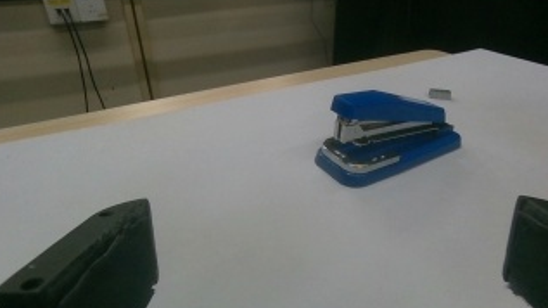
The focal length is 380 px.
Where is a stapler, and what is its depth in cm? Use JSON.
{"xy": [393, 134], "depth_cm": 30.6}
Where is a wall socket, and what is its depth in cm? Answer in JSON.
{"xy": [87, 6], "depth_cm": 120.1}
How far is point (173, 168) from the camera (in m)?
0.307
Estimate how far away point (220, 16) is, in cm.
148.3
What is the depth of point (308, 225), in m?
0.250
